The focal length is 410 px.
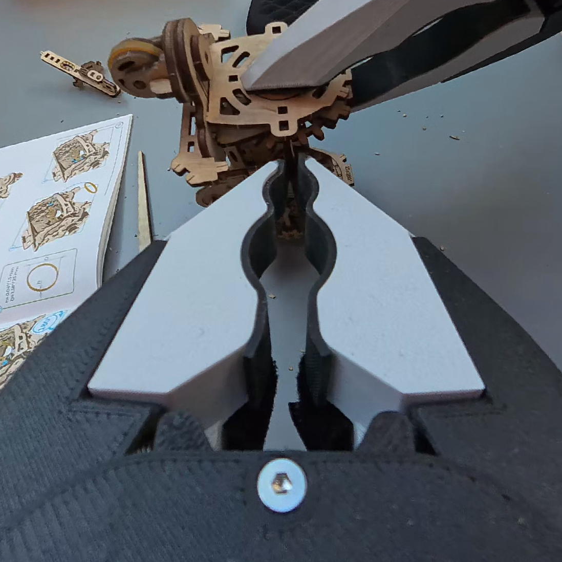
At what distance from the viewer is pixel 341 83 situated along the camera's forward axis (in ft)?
0.445

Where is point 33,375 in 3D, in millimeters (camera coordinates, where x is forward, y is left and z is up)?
(73, 40, -14)

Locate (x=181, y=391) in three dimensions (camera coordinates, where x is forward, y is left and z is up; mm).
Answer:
(70, 15, -16)

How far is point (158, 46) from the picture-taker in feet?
0.380

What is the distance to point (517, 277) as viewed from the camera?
0.179m

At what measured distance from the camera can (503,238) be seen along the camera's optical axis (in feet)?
0.614

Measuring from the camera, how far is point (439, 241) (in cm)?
19.5

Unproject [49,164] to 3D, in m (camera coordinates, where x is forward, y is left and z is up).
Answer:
(0.287, 0.163, 0.085)

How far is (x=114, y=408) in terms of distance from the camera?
0.069m

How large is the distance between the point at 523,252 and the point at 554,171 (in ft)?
0.168

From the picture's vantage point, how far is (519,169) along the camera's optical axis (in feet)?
0.656

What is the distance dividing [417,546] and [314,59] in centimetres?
11.4

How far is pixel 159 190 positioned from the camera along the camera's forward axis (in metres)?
0.252

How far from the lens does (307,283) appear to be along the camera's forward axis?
201 mm

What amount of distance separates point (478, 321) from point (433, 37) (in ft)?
0.377
